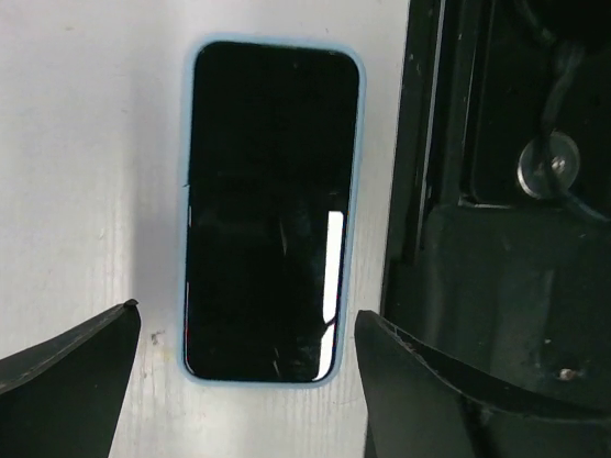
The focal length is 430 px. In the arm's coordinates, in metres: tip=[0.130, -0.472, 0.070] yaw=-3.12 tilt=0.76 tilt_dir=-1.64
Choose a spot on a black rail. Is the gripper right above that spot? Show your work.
Black rail: pixel (414, 143)
Going straight down, the gripper lands at: (240, 291)
Error right in the picture ≈ 0.082 m
Error up in the picture ≈ 0.069 m
Picture right, in the arm's axes = (cos(yaw), sin(yaw)) = (cos(-3.12), sin(-3.12)) = (-1.000, -0.022)
Picture up, in the arm's axes = (-sin(yaw), cos(yaw)) = (0.022, -1.000)
Move = error right · picture right + error up · picture up = 0.082 · (-1.000, -0.022) + 0.069 · (0.022, -1.000) = (-0.080, -0.071) m
Goal = tip + move = (0.130, -0.472) + (-0.080, -0.071) = (0.050, -0.543) m
Length of the move = √((-0.080)² + (-0.071)²) = 0.107 m
Lined up (within 0.02 m)? 0.107 ≥ 0.02, so no
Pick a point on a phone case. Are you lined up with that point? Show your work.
Phone case: pixel (262, 382)
Going straight down, the gripper lands at: (240, 291)
Error right in the picture ≈ 0.011 m
Error up in the picture ≈ -0.045 m
Picture right, in the arm's axes = (cos(yaw), sin(yaw)) = (cos(-3.12), sin(-3.12)) = (-1.000, -0.022)
Picture up, in the arm's axes = (-sin(yaw), cos(yaw)) = (0.022, -1.000)
Move = error right · picture right + error up · picture up = 0.011 · (-1.000, -0.022) + (-0.045) · (0.022, -1.000) = (-0.012, 0.045) m
Goal = tip + move = (0.130, -0.472) + (-0.012, 0.045) = (0.118, -0.427) m
Length of the move = √((-0.012)² + 0.045²) = 0.047 m
Lined up (within 0.02 m)? 0.047 ≥ 0.02, so no
